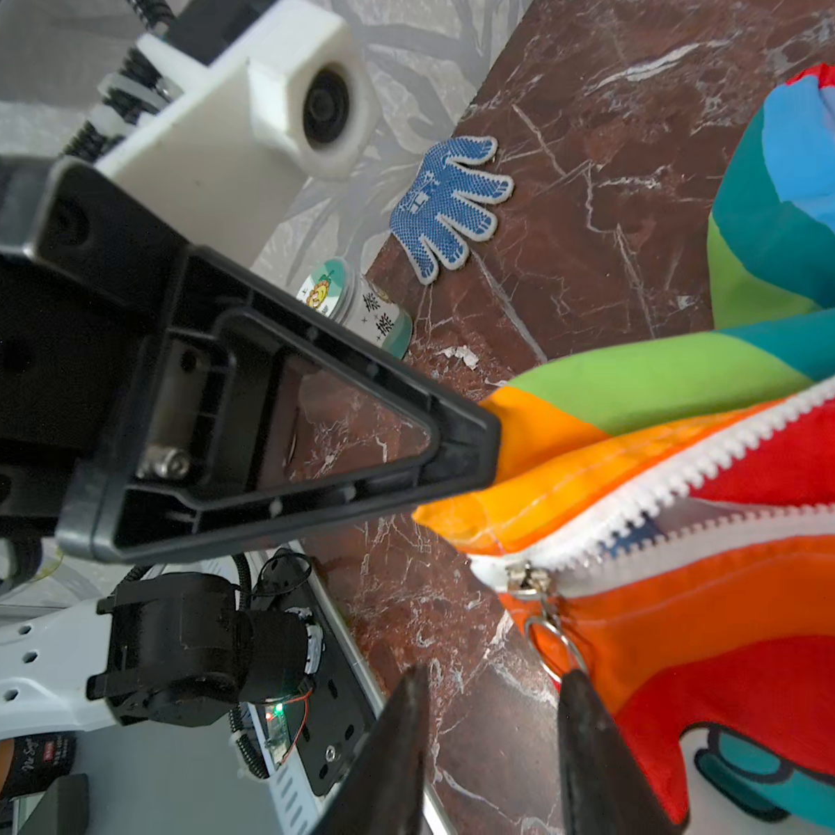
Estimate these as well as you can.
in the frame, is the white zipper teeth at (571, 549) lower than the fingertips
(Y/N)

N

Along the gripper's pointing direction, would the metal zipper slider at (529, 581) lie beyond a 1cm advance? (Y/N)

Y

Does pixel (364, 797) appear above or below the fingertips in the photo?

below

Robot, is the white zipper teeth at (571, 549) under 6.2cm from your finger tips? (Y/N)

Y

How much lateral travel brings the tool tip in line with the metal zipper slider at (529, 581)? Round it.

right by 1cm

